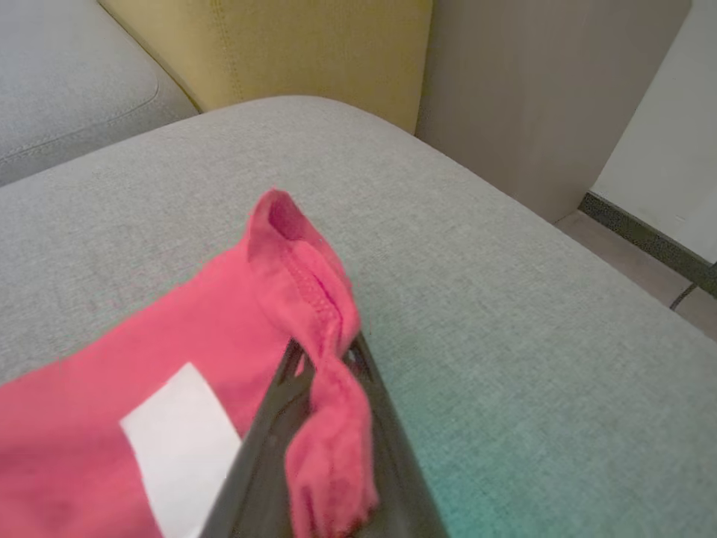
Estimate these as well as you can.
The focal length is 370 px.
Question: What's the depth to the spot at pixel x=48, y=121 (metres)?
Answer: ~0.359 m

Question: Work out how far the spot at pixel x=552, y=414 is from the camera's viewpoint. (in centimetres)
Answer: ~13.9 cm

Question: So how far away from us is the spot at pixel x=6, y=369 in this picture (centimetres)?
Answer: ~13.6 cm

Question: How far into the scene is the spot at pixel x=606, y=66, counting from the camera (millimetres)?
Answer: ~472 mm

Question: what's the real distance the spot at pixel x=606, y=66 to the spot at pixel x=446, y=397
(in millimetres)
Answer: ~510 mm

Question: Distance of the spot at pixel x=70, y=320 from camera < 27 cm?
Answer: Yes

